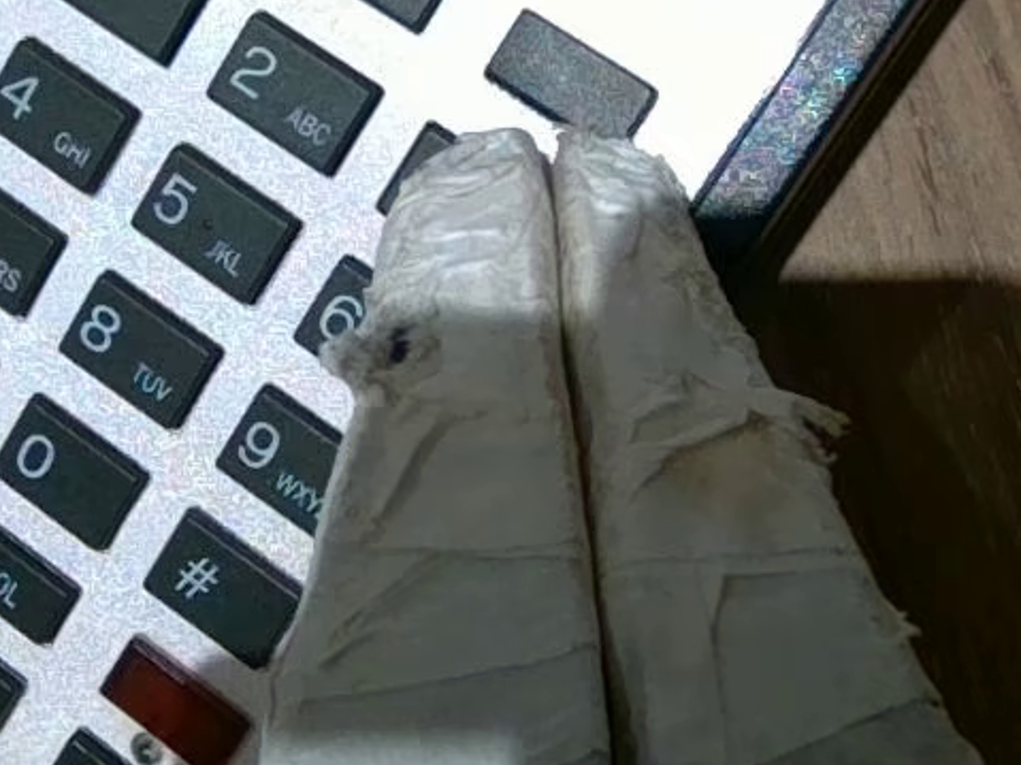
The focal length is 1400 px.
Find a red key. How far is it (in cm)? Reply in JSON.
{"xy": [188, 714], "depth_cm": 13.3}
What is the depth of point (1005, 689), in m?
0.161
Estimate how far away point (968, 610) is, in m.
0.162
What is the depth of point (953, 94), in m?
0.160
